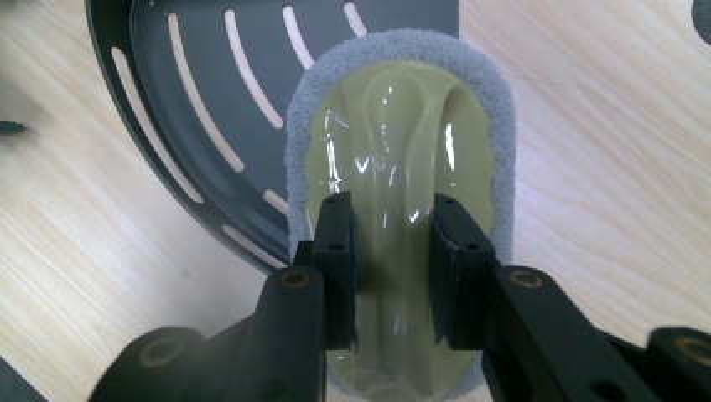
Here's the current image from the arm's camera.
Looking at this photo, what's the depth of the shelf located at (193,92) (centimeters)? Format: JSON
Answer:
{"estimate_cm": 25.1}
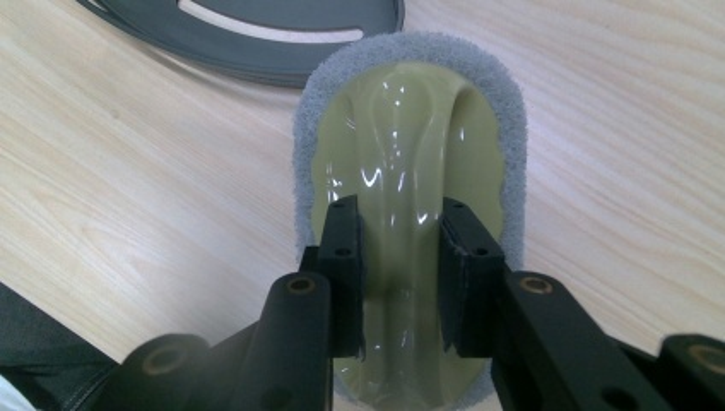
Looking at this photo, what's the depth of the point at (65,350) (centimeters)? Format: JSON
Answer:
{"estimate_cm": 36.7}
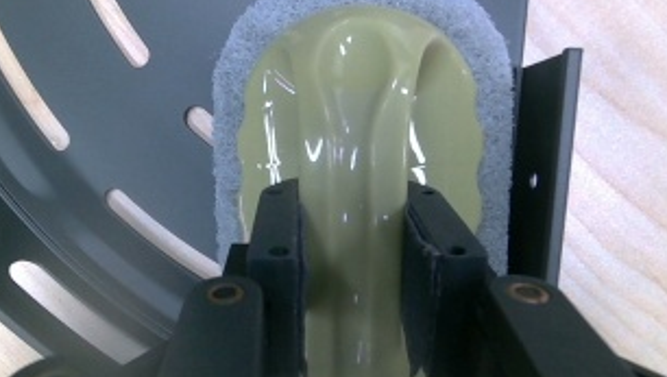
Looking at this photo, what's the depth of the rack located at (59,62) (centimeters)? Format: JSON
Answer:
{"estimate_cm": 15.4}
